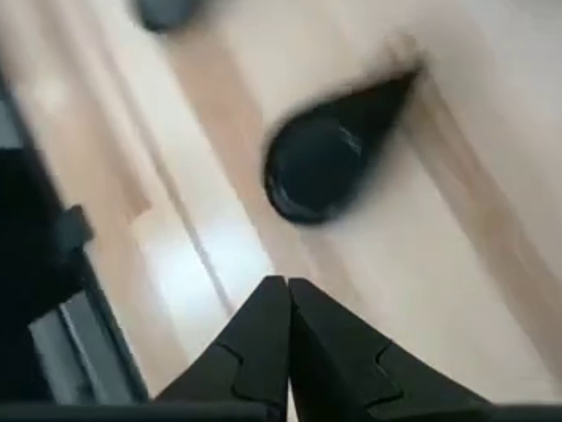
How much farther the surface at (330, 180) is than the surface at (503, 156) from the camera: 0.030 metres.
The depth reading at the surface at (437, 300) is 0.223 metres.
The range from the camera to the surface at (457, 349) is 0.223 metres.
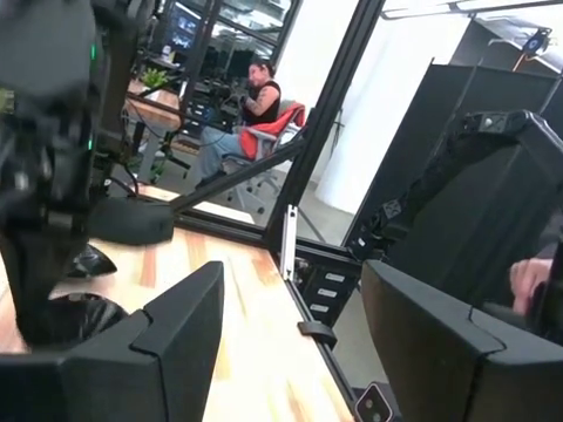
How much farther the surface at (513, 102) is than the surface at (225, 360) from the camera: 1.714 metres.
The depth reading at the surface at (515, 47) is 3.420 metres.
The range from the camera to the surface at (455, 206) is 2.313 metres.
